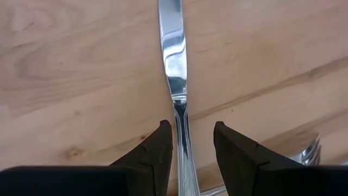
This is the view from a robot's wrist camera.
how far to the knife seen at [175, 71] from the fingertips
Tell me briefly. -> Straight-line range from the fingertips to the knife seen at [175, 71]: 5.1cm.
